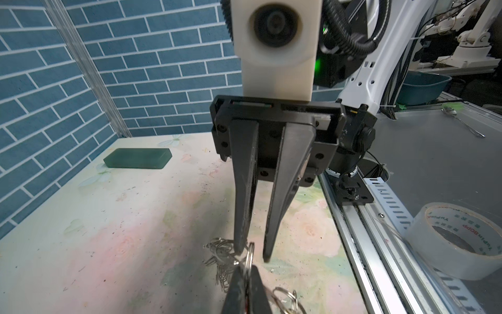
Figure out the length of the dark green block at (x=143, y=158). In centimeters, please.
20.8 centimetres
What's the z-distance of the dark green block at (x=143, y=158) from the camera, in centimeters?
52.3 centimetres
Distance from the dark green block at (x=143, y=158) to the spoon at (x=448, y=110), in centimeters?
97.9 centimetres
